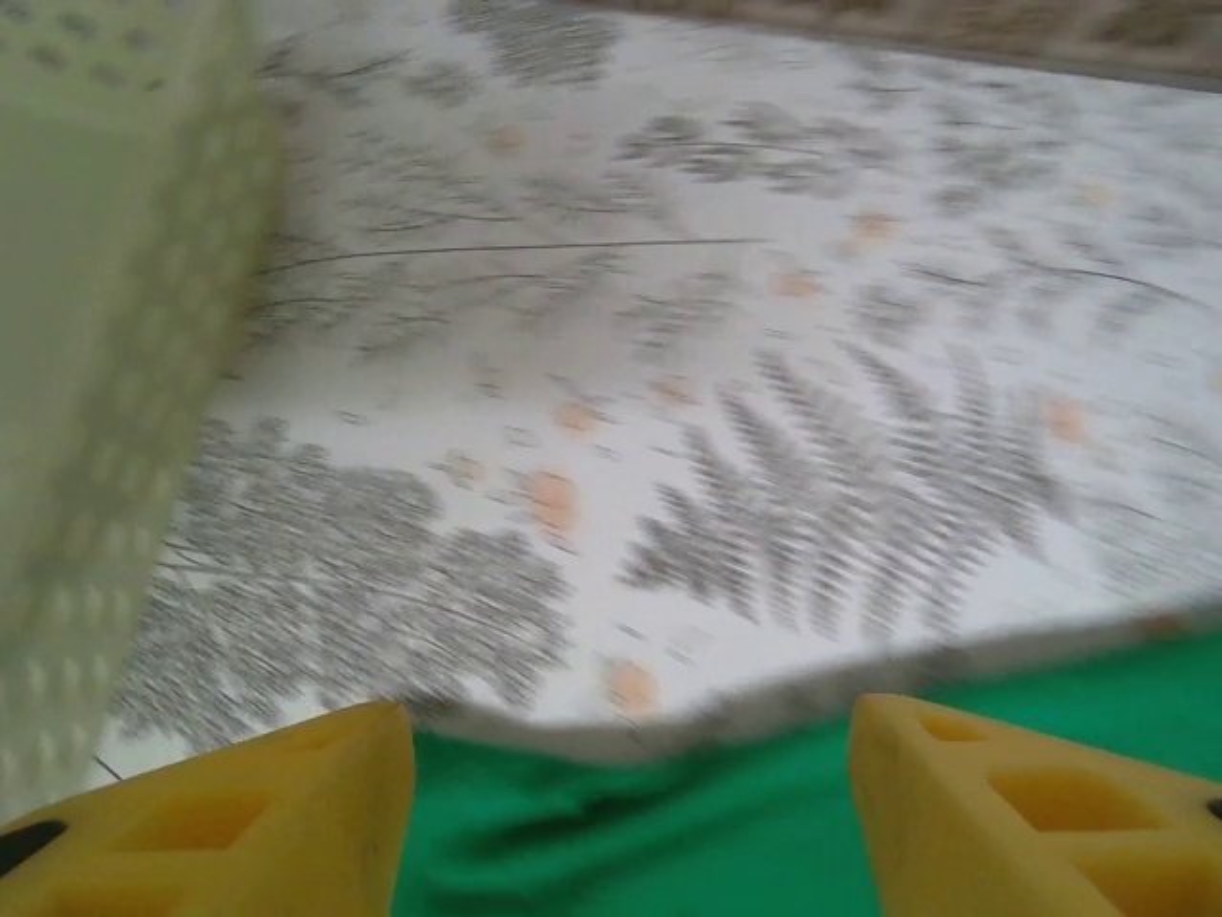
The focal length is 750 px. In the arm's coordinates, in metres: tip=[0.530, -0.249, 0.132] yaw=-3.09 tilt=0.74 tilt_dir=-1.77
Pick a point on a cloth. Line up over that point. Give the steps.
Cloth: at (732, 831)
Going straight down, the gripper lands at: (534, 693)
Offset right in the picture ≈ 0.054 m
Offset up in the picture ≈ -0.037 m
Picture right, in the arm's axes = (cos(yaw), sin(yaw)) = (cos(-3.09), sin(-3.09)) = (-0.999, -0.052)
Picture up, in the arm's axes = (-sin(yaw), cos(yaw)) = (0.052, -0.999)
Move = offset right * picture right + offset up * picture up = 0.054 * (-0.999, -0.052) + (-0.037) * (0.052, -0.999) = (-0.056, 0.034) m
Goal = tip + move = (0.530, -0.249) + (-0.056, 0.034) = (0.474, -0.215) m
Distance to move = sqrt((-0.056)^2 + 0.034^2) = 0.066 m
Lined up before moving (within 0.02 m)? 0.066 >= 0.02, so no
